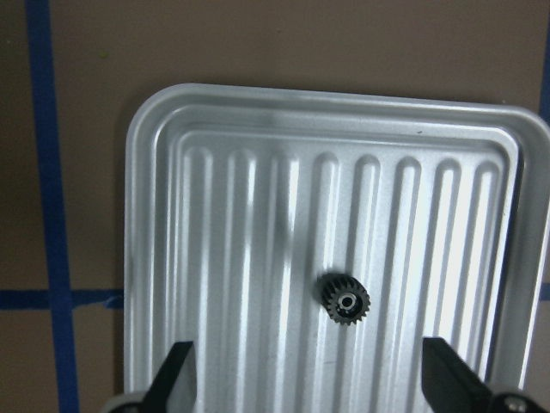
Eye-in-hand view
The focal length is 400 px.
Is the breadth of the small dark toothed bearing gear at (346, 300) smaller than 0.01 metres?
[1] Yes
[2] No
2

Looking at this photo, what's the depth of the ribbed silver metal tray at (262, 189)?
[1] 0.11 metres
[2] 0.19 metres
2

